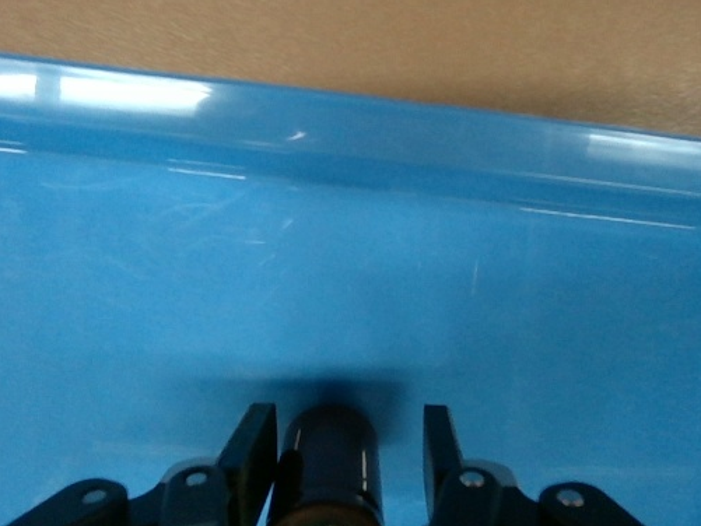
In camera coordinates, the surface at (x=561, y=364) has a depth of 6.5 inches.
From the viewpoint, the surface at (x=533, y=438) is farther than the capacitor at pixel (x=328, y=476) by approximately 1.7 inches.
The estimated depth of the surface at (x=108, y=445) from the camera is 6.8 inches.
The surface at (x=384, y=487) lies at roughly 7.0 inches from the camera.
